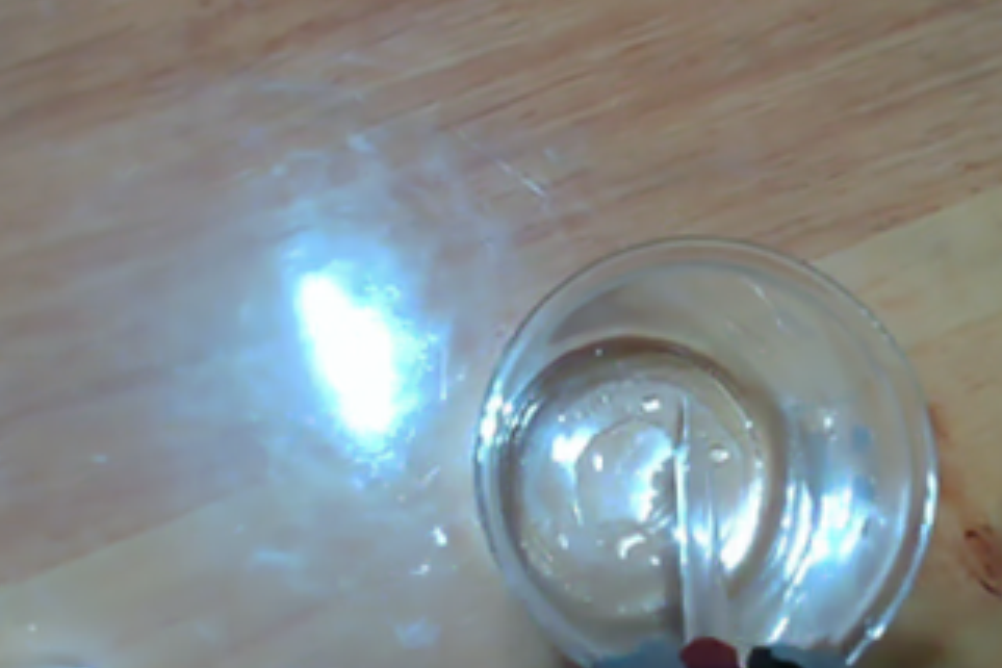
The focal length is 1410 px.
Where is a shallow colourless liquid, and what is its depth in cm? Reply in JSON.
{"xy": [588, 466], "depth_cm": 34.2}
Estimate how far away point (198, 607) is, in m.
0.339
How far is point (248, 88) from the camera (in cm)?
35.1
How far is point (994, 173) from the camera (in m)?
0.354
